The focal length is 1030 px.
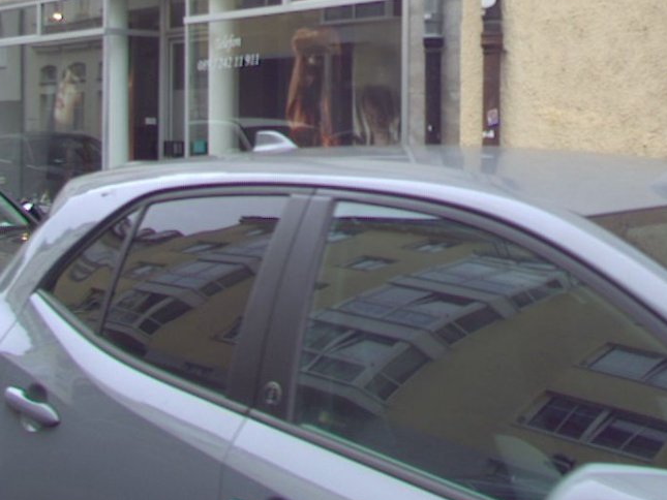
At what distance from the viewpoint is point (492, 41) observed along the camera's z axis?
21.0 feet

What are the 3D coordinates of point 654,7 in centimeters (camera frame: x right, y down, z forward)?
(185, -135, 568)

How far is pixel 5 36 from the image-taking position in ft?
39.4

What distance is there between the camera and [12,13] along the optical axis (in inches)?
473

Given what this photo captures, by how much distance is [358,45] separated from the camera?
8.28m

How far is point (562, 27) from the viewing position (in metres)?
6.15

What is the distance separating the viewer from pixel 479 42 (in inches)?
260

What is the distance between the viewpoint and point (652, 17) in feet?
18.6

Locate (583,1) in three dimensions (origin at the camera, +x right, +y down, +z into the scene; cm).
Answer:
(152, -145, 599)

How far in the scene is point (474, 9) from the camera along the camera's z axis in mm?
6604

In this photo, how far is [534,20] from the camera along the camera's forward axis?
627 cm

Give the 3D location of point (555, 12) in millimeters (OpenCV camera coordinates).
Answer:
(1382, -1417, 6162)
